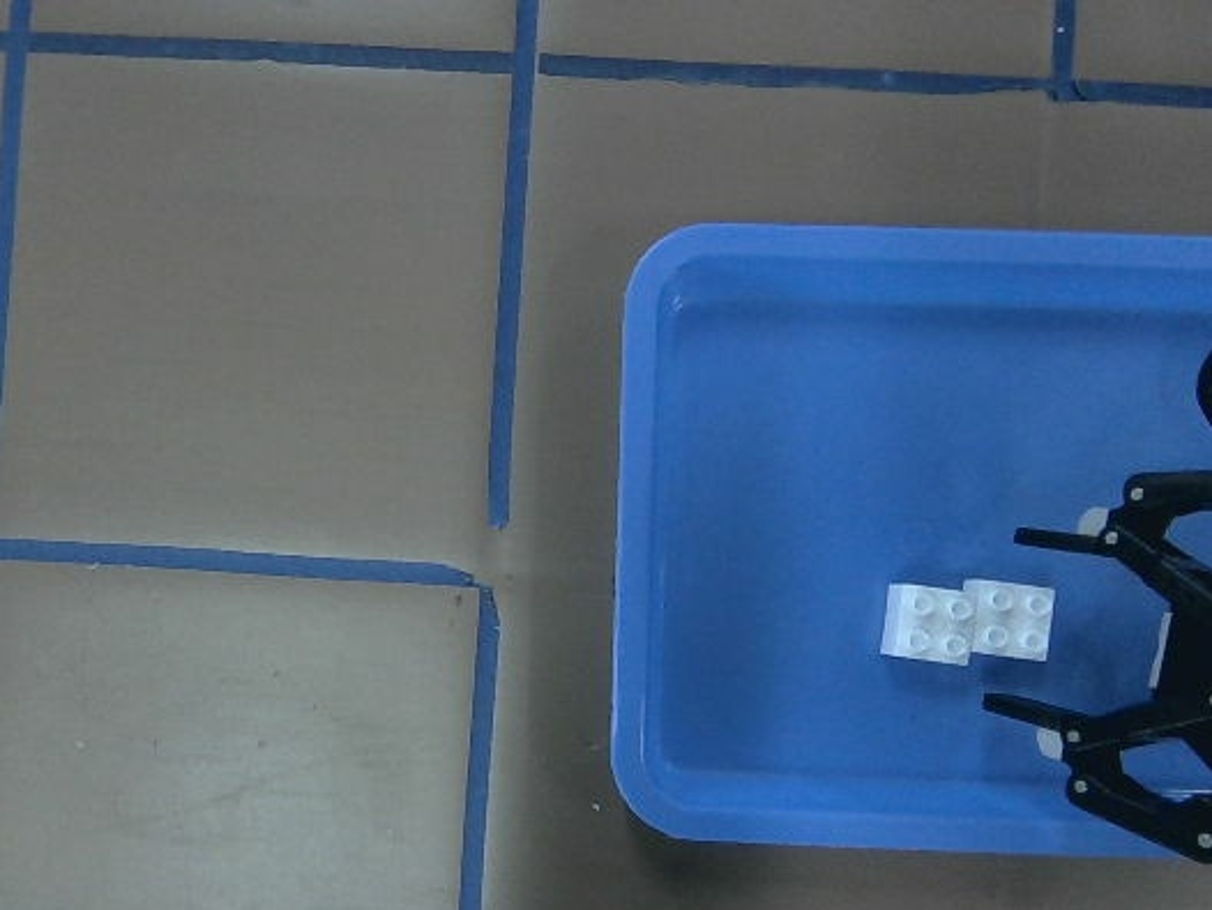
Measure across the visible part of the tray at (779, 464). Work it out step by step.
True span: about 26.5 cm
Edges: (911, 849), (929, 230)
Span in the image = sqrt((929 - 911)^2 + (849 - 230)^2) = 619 px
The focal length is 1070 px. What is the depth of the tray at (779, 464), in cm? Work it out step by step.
Depth = focal length * true span / span in the image = 1070 * 26.5 / 619 = 45.8 cm
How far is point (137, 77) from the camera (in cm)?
50.5
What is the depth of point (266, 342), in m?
0.501
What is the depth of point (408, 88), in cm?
50.0
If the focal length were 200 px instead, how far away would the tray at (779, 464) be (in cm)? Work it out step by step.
Depth = focal length * true span / span in the image = 200 * 26.5 / 619 = 8.6 cm
